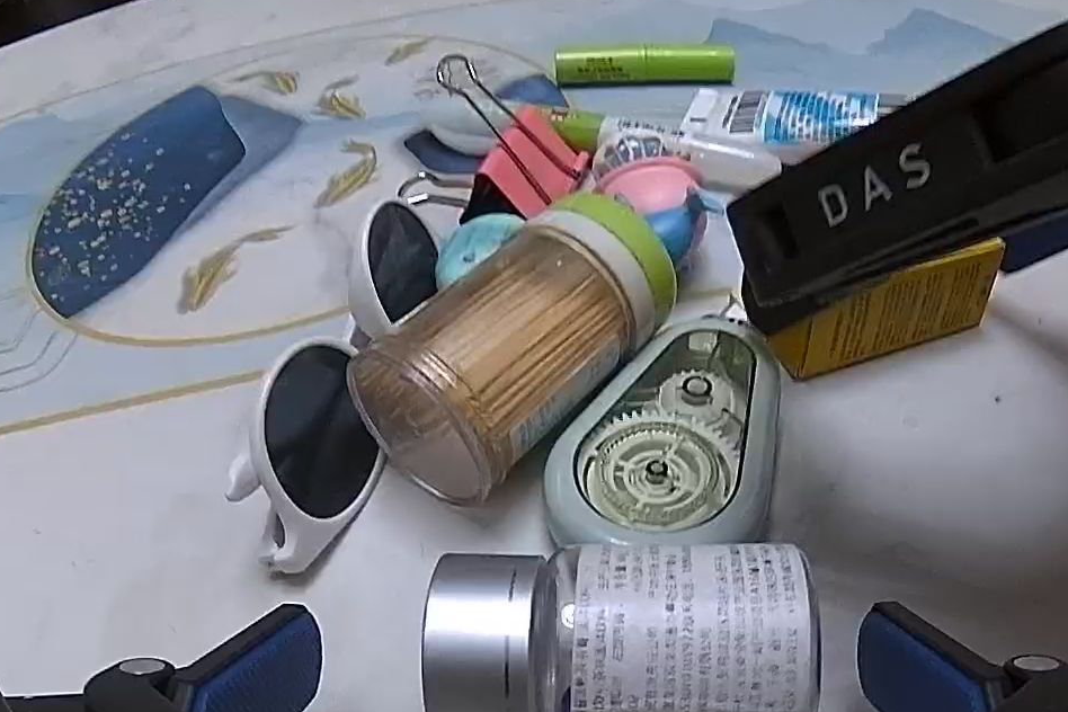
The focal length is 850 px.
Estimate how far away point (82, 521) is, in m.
0.206
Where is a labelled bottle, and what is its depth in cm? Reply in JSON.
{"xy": [624, 652], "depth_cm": 13.5}
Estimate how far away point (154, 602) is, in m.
0.188
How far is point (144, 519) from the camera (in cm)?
20.6
